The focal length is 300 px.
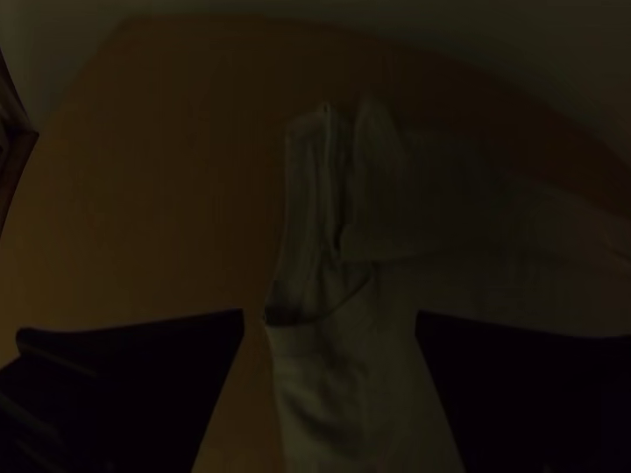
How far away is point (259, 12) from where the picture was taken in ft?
1.18

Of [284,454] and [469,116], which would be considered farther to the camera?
[469,116]

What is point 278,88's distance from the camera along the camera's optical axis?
28.8cm

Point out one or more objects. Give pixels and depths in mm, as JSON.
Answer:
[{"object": "t-shirt", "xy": [436, 210], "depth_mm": 254}]

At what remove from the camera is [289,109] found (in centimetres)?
27.9

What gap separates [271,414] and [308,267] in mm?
112

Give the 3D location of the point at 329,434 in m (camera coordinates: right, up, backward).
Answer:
(0.009, -0.140, -0.181)

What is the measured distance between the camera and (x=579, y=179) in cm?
35.8

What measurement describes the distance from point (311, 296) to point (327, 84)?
0.23 m

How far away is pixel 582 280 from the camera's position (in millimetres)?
273

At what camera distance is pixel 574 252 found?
11.09 inches

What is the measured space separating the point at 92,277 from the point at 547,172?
0.54m

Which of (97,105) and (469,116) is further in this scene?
(469,116)

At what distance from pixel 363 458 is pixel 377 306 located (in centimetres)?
12.0

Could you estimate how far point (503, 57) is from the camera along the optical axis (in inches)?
15.29

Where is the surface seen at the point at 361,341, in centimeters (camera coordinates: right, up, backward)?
(3.3, -7.6, -20.9)

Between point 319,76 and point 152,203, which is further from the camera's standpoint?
point 319,76

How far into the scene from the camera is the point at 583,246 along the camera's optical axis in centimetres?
29.4
